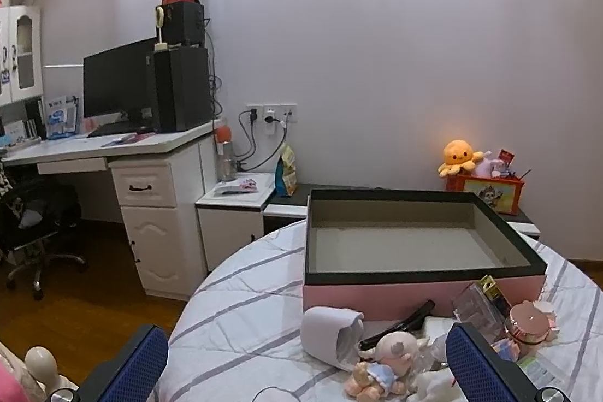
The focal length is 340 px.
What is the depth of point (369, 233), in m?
0.505
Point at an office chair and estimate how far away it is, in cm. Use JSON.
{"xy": [34, 219], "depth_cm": 133.3}
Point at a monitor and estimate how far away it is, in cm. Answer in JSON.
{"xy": [121, 88], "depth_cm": 143.9}
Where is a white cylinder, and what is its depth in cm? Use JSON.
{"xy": [331, 339], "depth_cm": 27.3}
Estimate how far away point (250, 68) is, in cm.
146.6
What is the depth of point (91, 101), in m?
1.496
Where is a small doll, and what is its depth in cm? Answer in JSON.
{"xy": [380, 369], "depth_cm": 25.0}
